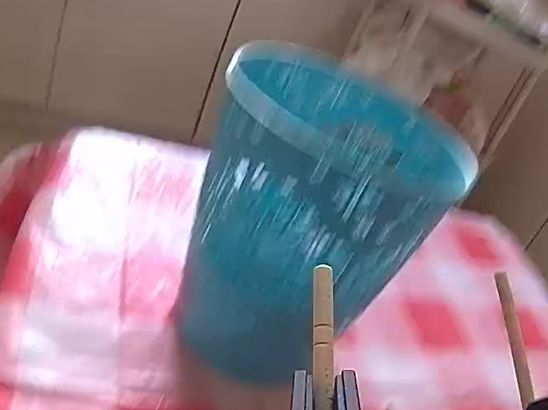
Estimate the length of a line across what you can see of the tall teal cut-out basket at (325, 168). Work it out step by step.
Physical size ≈ 19.2 cm
Edges: (203, 358), (376, 83)
Apparent size = sqrt((376 - 203)^2 + (358 - 83)^2) = 325 px
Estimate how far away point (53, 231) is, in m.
0.305
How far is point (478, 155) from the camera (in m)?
1.092
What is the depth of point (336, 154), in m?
0.188
